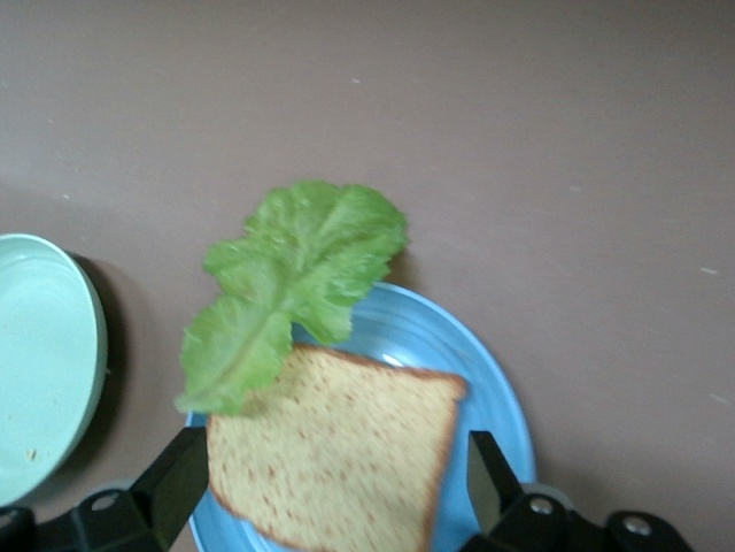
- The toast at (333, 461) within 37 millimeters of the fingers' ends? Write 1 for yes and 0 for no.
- 0
